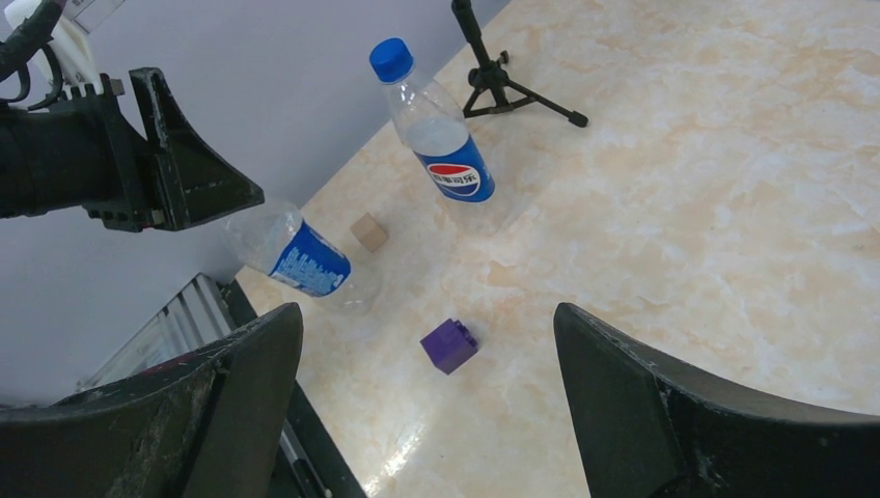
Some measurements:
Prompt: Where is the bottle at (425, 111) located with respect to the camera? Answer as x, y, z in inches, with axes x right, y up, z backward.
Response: (-0.5, 4.5, -14.3)

